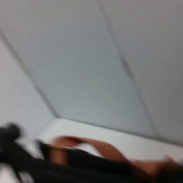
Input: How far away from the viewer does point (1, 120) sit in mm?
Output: 706 millimetres
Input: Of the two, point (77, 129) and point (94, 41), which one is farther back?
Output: point (77, 129)
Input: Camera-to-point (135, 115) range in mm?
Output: 501 millimetres
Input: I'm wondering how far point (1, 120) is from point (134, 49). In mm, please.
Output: 500 millimetres
